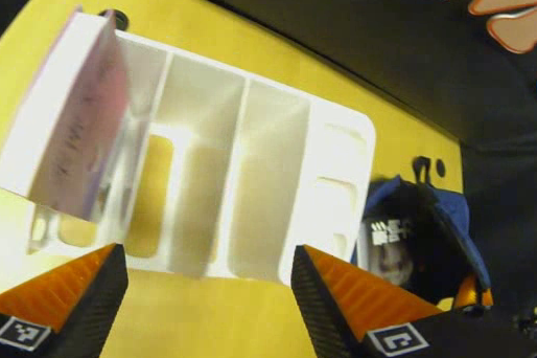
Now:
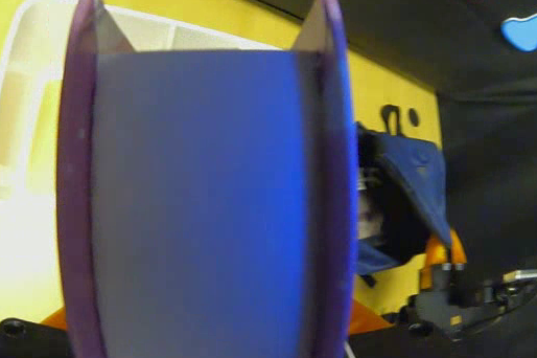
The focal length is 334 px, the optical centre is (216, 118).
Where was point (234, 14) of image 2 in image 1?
[281, 59]
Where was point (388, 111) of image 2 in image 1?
[419, 162]
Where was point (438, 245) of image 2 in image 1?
[470, 288]
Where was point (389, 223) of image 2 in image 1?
[418, 271]
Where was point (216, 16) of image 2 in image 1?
[263, 60]
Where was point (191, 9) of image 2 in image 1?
[238, 52]
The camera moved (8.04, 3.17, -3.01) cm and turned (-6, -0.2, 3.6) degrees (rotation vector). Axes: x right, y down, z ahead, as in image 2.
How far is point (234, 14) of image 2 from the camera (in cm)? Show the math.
Same point in image 1: (281, 59)
Lens distortion: too large to triangulate
Depth ≈ 64.2 cm
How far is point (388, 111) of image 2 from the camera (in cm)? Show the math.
Same point in image 1: (419, 162)
Lens distortion: too large to triangulate
Depth ≈ 71.5 cm
